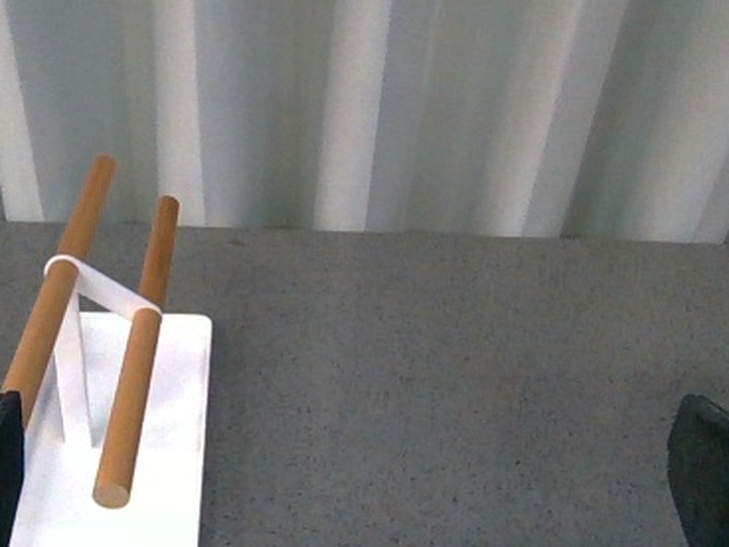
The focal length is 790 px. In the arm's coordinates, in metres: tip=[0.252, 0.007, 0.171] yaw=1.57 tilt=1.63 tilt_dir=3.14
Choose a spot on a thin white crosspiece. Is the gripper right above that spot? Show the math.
Thin white crosspiece: at (103, 289)
Spot straight below the gripper: below the image
Gap right in the image ≈ -0.087 m
Gap up in the image ≈ 0.271 m
Image right, in the arm's axes = (cos(yaw), sin(yaw)) = (cos(1.57), sin(1.57)) = (0.001, 1.000)
Image up, in the arm's axes = (-sin(yaw), cos(yaw)) = (-1.000, 0.001)
Move = gap right · image right + gap up · image up = -0.087 · (0.001, 1.000) + 0.271 · (-1.000, 0.001) = (-0.271, -0.087) m
Target = tip + move = (0.252, 0.007) + (-0.271, -0.087) = (-0.019, -0.080) m
Length of the move = √((-0.271)² + (-0.087)²) = 0.285 m
Lined up (within 0.02 m)? 0.285 ≥ 0.02, so no
